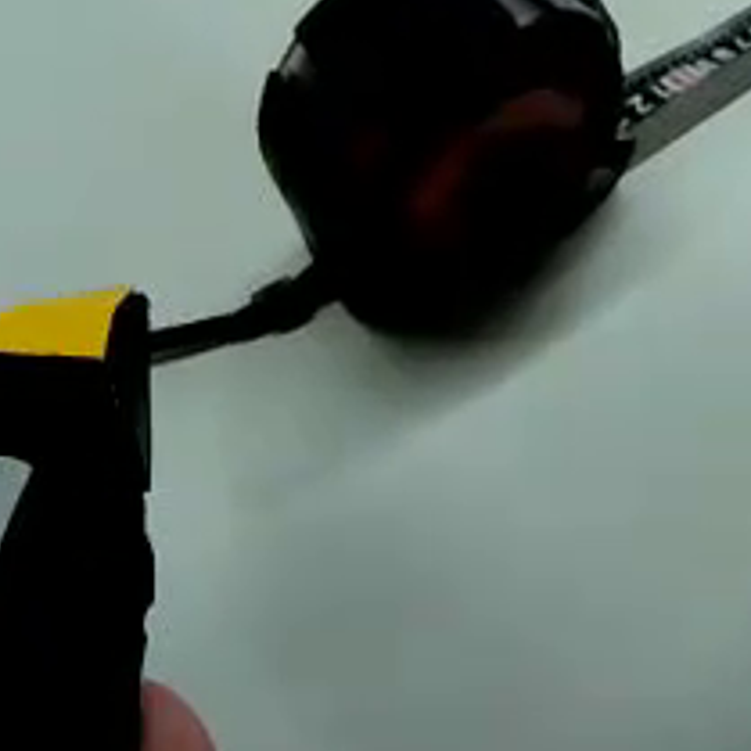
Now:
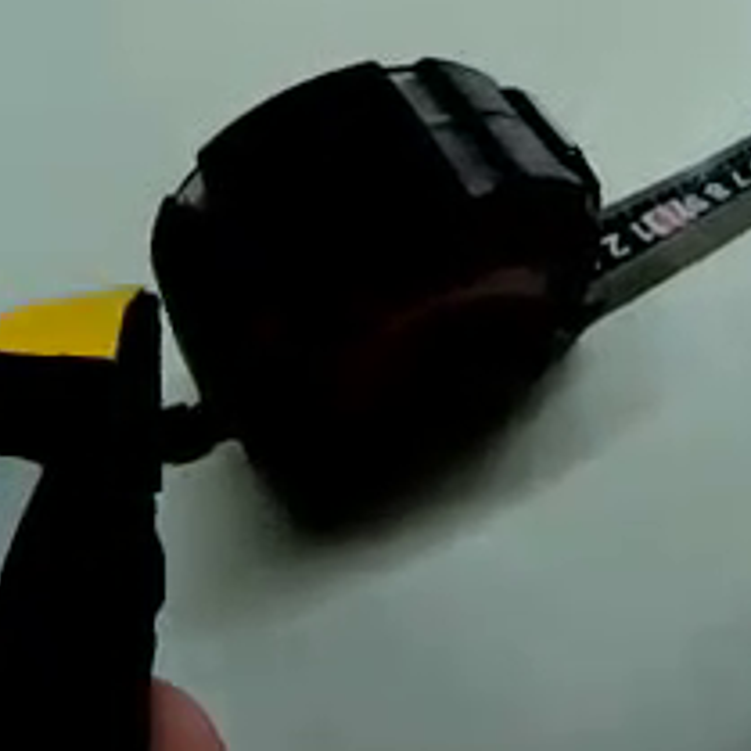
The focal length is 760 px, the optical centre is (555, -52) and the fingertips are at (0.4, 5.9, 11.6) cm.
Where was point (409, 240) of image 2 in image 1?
[470, 70]
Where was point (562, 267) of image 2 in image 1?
[595, 101]
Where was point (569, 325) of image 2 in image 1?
[604, 164]
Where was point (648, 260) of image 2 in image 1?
[668, 114]
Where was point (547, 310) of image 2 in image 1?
[586, 145]
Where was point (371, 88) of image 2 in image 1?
out of view
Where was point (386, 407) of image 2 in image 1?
[458, 237]
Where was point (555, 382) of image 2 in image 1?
[595, 227]
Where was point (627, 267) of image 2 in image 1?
[650, 121]
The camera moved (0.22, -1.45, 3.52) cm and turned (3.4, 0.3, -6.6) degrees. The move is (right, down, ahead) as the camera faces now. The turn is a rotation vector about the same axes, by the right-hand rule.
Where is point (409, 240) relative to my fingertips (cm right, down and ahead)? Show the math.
Match in image 1: (470, 70)
Lens distortion: too large to triangulate
Depth by eye ~ 10.5 cm
Right of the camera ~ -2.2 cm
Down from the camera ~ 4.3 cm
From the fingertips = (right, down, depth) - fingertips = (-2.2, 4.3, 10.5) - (0.4, 5.9, 11.6) = (-2.6, -1.6, -1.1) cm
Would closing now pinch that exact spot? maybe
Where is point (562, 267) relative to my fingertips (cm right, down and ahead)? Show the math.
Match in image 1: (595, 101)
Lens distortion: too large to triangulate
Depth by eye ~ 13.0 cm
Right of the camera ~ 0.1 cm
Down from the camera ~ 5.8 cm
From the fingertips = (right, down, depth) - fingertips = (0.1, 5.8, 13.0) - (0.4, 5.9, 11.6) = (-0.3, -0.1, 1.4) cm
Would closing now pinch that exact spot? maybe
